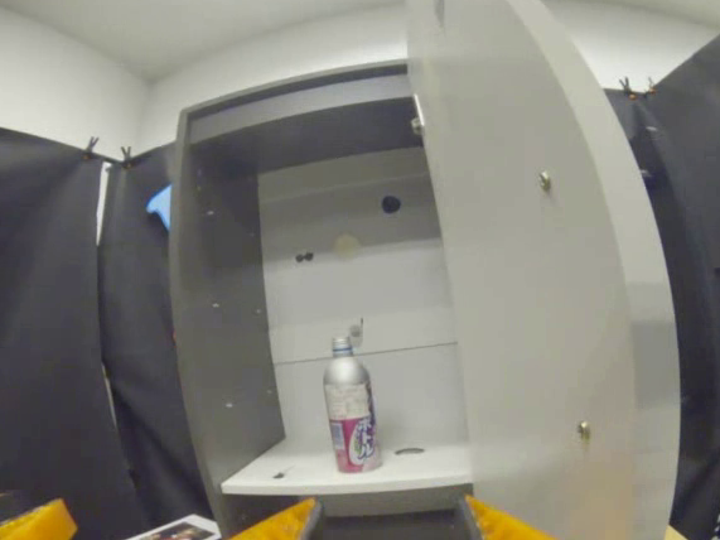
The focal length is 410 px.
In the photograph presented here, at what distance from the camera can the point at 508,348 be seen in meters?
0.22

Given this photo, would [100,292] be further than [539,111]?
Yes

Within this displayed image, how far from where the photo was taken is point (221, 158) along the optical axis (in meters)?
0.65

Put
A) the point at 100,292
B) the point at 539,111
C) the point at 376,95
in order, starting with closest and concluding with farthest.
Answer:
the point at 539,111
the point at 376,95
the point at 100,292

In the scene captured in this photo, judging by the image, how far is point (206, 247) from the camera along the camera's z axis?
56.8 centimetres

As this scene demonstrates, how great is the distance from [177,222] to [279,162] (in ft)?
0.99

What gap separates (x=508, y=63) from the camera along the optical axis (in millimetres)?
145

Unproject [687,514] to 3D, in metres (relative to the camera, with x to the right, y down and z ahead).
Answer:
(0.970, 0.745, 0.676)

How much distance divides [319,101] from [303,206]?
27.0 cm

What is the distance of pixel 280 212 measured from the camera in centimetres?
77.7

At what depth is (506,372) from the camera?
0.745 ft

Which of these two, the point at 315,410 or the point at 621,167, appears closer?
the point at 621,167

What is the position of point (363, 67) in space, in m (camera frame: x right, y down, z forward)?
(0.000, -0.343, 0.530)

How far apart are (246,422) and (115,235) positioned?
0.85 m

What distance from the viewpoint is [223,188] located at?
648 millimetres

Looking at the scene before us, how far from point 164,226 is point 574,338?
1145 mm

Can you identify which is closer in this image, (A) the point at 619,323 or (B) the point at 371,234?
(A) the point at 619,323

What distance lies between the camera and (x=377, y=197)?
74.8cm

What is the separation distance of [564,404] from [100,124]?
60.53 inches

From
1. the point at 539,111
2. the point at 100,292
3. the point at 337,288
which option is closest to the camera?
the point at 539,111

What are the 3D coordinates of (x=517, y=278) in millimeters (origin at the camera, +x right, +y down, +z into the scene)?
(77, 2, 189)

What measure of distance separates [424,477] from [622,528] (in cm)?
36.4

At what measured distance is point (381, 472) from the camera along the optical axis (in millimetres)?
432
